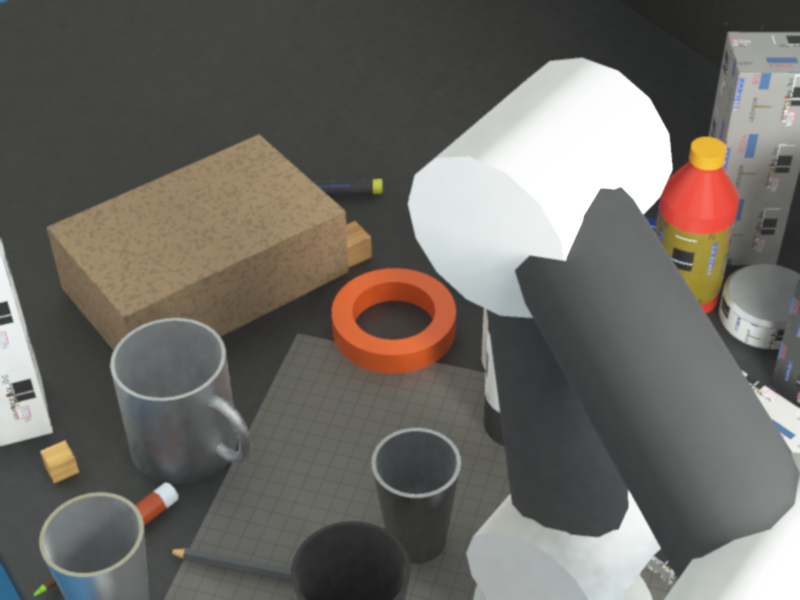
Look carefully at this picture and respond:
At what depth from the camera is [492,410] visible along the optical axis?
1.119 metres

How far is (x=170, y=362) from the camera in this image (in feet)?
3.730

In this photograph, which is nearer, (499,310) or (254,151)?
(499,310)

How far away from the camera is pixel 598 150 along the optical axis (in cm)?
70.2

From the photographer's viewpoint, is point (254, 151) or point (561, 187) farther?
point (254, 151)

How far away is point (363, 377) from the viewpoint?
1.197 metres

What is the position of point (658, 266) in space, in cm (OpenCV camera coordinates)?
(13.1, -1.7, 68.1)

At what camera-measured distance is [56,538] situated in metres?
0.962

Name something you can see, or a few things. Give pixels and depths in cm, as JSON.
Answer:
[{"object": "cup", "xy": [417, 473], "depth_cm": 105.2}, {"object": "cube", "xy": [59, 461], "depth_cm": 110.6}]

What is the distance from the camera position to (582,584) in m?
0.850

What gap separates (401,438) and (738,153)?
16.73 inches

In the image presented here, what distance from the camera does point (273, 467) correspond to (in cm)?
112.4

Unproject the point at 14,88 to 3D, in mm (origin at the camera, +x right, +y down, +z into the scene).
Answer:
(-440, -241, 1530)

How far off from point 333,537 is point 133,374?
257 mm

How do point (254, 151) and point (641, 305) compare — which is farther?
point (254, 151)

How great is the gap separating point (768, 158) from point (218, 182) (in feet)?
1.671

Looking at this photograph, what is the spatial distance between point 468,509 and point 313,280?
29.7 centimetres

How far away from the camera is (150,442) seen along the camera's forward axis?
1079 millimetres
